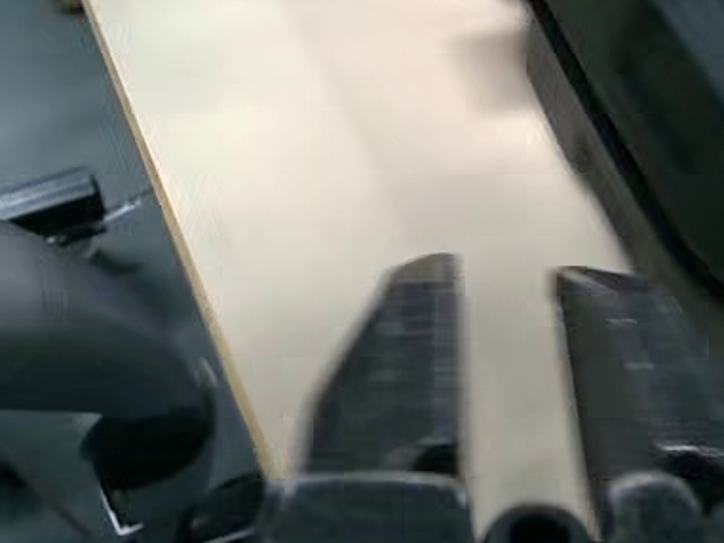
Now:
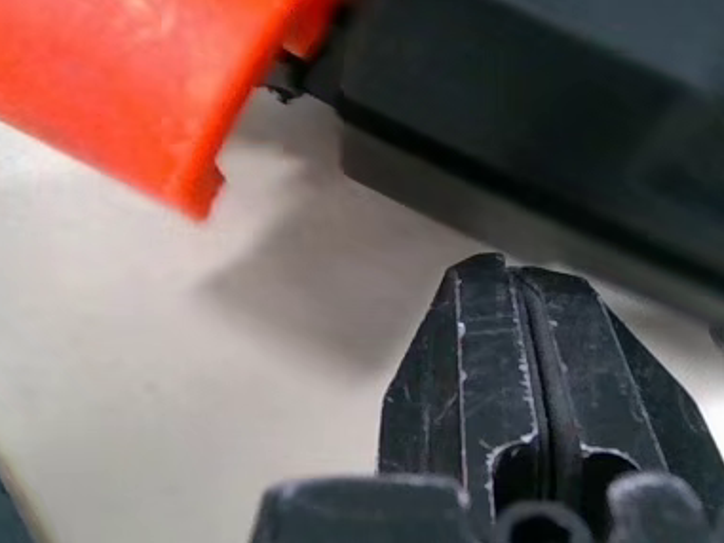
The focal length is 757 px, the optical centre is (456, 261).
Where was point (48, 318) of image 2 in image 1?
hidden
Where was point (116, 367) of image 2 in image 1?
hidden
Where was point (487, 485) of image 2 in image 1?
on the gripper
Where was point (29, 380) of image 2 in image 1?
hidden
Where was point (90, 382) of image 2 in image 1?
hidden
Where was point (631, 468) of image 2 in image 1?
on the gripper
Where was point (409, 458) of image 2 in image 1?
on the gripper
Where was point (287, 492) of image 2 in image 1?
on the gripper
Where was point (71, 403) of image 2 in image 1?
out of view
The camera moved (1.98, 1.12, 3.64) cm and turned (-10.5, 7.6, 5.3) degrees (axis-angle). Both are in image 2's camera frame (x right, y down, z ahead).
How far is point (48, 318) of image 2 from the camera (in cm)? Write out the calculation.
Same point in image 1: hidden, so can't triangulate
Estimated depth ≈ 11.2 cm
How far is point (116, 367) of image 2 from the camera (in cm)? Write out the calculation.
Same point in image 1: hidden, so can't triangulate
Estimated depth ≈ 11.1 cm
